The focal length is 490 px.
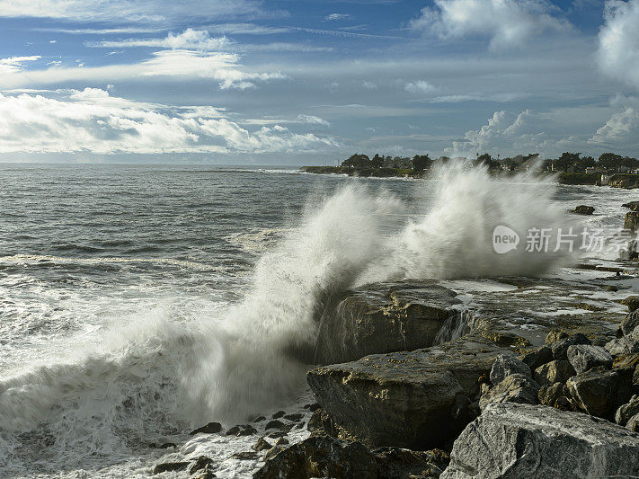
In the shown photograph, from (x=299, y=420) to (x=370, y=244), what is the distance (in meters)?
8.67

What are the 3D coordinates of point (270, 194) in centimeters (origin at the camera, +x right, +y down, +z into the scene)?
(-672, -613, 6770)

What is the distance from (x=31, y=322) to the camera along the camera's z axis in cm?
1265

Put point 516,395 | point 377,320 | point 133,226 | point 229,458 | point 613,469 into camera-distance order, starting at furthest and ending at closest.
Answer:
point 133,226
point 377,320
point 229,458
point 516,395
point 613,469

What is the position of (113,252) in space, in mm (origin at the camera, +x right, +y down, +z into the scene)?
(-9789, 602, 23817)

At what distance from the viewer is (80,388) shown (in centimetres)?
908

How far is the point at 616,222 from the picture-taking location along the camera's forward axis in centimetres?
3199

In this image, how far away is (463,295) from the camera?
11360 mm

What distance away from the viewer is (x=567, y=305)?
34.0 feet

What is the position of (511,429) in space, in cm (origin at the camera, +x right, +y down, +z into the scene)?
(163, 161, 415)

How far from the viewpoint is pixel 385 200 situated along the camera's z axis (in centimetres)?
5420

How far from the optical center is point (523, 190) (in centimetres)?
2228

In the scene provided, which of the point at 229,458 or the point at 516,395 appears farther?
the point at 229,458

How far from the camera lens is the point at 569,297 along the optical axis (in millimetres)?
11017

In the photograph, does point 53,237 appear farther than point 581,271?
Yes

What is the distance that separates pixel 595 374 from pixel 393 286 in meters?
6.63

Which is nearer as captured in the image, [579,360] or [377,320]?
[579,360]

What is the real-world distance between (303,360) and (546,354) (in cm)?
586

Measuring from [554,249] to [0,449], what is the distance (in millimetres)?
16694

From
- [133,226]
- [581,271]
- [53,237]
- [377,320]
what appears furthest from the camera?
[133,226]

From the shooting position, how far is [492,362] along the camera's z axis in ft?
24.0

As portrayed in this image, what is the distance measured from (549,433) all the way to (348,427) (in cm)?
396

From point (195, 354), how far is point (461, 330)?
18.0ft
